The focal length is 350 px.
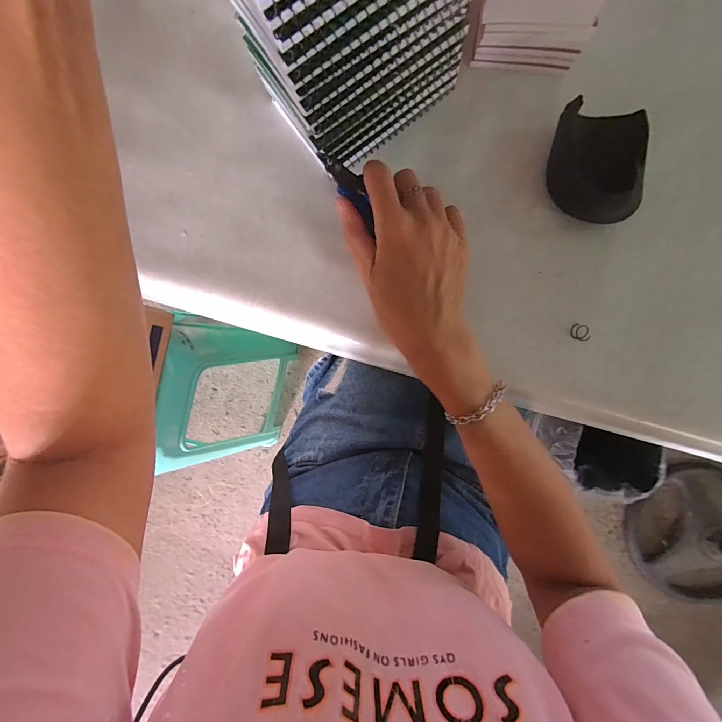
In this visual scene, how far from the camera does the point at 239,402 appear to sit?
1.11m

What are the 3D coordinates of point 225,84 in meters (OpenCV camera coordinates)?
(-0.119, -0.243, 0.307)

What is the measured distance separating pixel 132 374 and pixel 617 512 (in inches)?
49.32

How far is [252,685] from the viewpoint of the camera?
0.616 feet

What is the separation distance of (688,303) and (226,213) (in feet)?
1.27

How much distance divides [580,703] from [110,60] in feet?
1.93

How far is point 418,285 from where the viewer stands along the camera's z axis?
237mm

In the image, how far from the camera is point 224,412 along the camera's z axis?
1.11 meters

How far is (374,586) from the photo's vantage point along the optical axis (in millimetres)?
261

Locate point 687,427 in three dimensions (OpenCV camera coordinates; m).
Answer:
(0.257, 0.052, 0.276)

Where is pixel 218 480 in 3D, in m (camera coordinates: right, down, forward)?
(-0.442, 0.372, 1.089)

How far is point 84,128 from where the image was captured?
128 millimetres

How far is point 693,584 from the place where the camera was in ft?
3.15

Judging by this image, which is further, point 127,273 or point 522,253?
point 522,253

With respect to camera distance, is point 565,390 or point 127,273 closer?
point 127,273

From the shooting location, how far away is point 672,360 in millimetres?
275

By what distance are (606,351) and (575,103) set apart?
7.44 inches

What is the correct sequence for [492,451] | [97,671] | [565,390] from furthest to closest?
[565,390] → [492,451] → [97,671]

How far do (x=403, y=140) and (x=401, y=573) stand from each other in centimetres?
35.5

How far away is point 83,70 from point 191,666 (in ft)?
0.92

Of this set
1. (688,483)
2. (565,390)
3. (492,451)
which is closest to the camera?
(492,451)

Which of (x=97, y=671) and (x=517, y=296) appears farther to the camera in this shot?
(x=517, y=296)

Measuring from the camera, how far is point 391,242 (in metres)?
0.23
